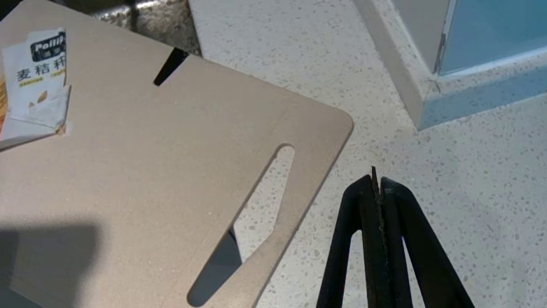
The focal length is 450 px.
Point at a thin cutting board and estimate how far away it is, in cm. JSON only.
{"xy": [89, 214], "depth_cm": 35.6}
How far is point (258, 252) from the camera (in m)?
0.338
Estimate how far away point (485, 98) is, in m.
0.367
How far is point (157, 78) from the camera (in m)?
0.410
